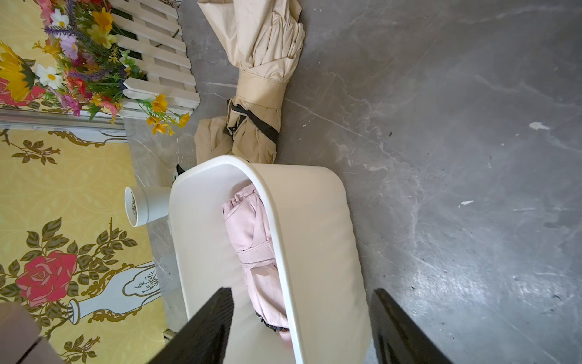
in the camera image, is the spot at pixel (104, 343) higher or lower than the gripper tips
lower

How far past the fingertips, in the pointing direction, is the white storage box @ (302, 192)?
approx. 82 millimeters

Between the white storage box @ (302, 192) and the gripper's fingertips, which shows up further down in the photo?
the gripper's fingertips

